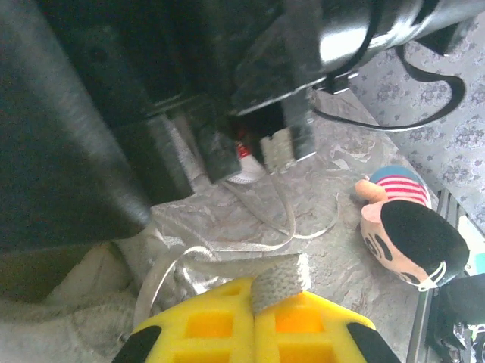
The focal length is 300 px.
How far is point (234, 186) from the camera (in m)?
0.30
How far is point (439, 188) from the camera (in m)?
0.67
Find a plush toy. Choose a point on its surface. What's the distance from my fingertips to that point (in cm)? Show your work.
Where the fingertips would meet: at (250, 293), depth ≈ 9.3 cm
Plush toy: at (411, 240), depth ≈ 32.0 cm
Forward = object depth − fingertip depth = 32.0 − 9.3 = 22.7 cm
Right of the fingertips ≈ 17.9 cm
Down from the fingertips ≈ 2.8 cm
Straight-line distance = √(forward² + right² + down²) = √(22.7² + 17.9² + 2.8²) = 29.0 cm
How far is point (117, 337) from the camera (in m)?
0.10
